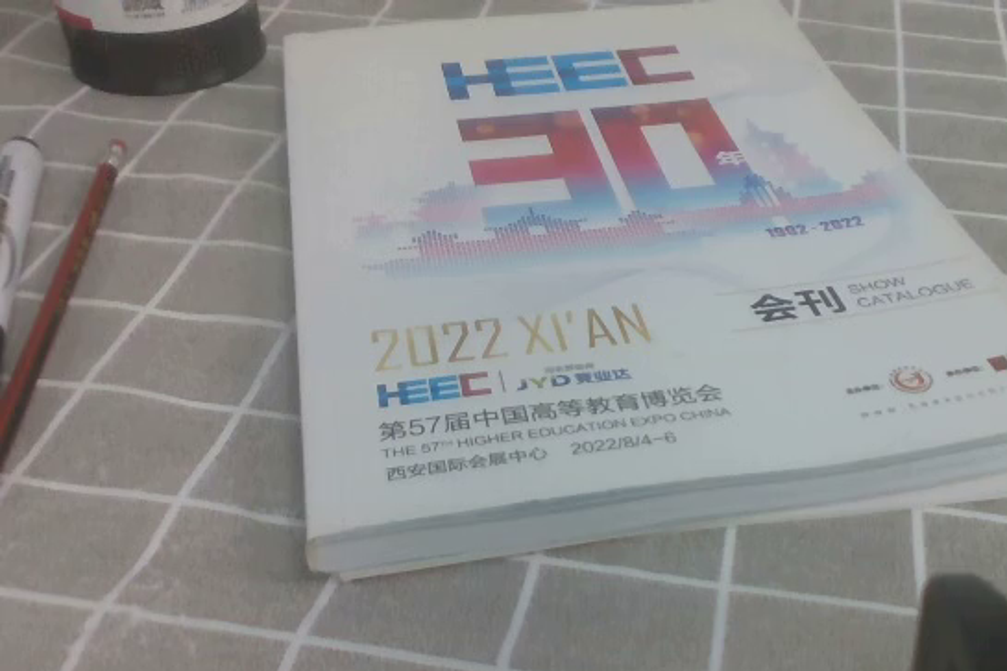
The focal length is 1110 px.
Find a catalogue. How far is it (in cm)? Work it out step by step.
Location: (610, 276)
Edge pixels: (296, 309), (973, 242)
Span in pixels = √((973 − 296)² + (309 − 242)²) = 680 px
Physical span ≈ 21.2 cm
Distance = focal length × physical span ÷ span in pixels = 1110 × 21.2 ÷ 680 = 34.6 cm
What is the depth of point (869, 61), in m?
0.501
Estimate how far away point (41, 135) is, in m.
0.441
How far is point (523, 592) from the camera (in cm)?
27.4
